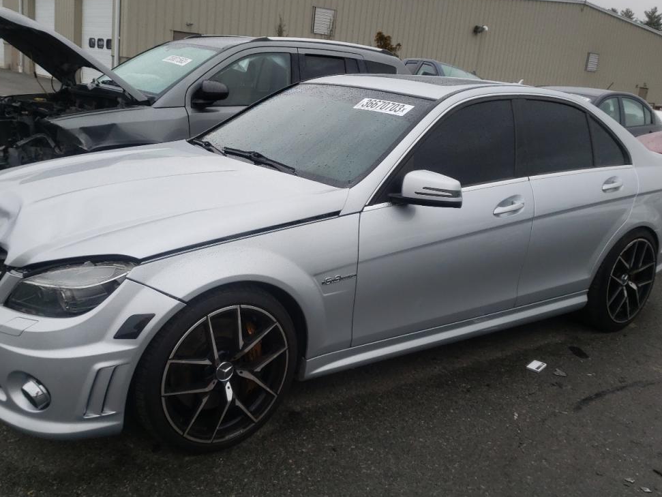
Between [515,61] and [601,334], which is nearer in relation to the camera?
[601,334]

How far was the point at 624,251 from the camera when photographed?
14.7ft

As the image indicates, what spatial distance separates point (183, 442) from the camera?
275 centimetres

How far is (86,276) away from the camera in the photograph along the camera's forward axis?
2.51 m

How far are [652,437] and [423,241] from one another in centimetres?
154

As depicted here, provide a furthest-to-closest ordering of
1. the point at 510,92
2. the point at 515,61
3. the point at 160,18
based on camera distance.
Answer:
the point at 515,61, the point at 160,18, the point at 510,92

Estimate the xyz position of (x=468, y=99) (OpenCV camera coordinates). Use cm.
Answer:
(75, -82, 371)

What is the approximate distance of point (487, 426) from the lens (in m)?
3.38

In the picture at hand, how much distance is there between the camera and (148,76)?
614cm

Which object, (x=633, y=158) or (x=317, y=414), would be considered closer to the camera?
(x=317, y=414)

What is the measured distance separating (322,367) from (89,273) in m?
1.20

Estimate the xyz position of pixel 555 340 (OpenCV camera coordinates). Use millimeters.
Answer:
(1509, 619, 4543)

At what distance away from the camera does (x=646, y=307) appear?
5383 millimetres

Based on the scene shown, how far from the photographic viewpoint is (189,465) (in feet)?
9.21

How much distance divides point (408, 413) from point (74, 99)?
176 inches

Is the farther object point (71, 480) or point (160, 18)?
point (160, 18)

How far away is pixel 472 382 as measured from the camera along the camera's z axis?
3.83 meters

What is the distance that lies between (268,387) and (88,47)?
1874cm

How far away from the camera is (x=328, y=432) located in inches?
124

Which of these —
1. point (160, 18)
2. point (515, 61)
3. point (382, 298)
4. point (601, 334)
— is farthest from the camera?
point (515, 61)

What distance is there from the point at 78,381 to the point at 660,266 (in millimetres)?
4122

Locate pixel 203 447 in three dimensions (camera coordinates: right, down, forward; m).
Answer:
(-0.54, 0.85, 2.82)

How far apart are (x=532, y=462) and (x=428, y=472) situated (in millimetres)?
520
